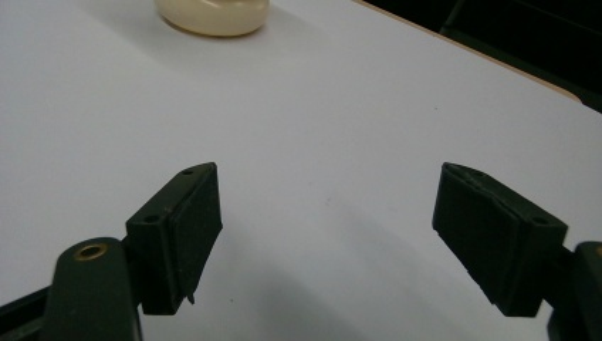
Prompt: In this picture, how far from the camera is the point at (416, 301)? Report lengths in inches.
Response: Depth: 5.5 in.

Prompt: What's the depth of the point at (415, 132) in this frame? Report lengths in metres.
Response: About 0.230 m.

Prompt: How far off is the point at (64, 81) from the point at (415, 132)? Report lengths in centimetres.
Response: It's about 23.9 cm.

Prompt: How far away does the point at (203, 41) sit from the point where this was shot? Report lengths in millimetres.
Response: About 260 mm from the camera.

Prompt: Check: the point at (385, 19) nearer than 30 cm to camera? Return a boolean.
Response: false

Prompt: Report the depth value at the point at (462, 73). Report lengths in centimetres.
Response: Roughly 32.4 cm.

